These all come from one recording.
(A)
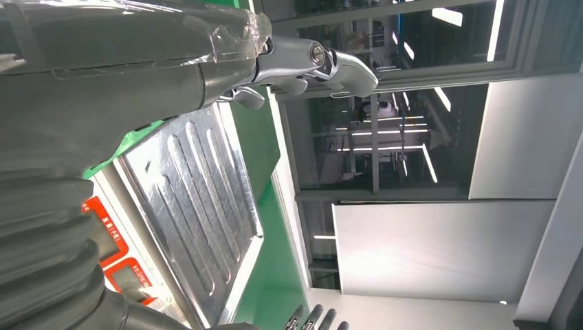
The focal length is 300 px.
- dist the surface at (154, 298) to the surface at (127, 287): 3.6 cm
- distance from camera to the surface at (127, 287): 28.9 cm
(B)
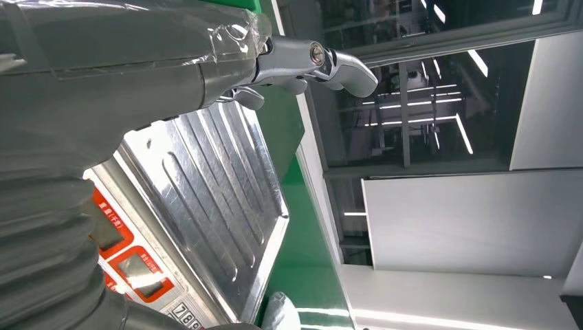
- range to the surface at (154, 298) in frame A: 31.2 cm
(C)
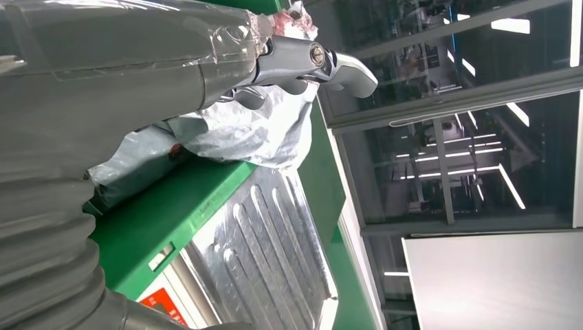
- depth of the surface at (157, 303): 22.5 cm
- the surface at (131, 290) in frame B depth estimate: 26.2 cm
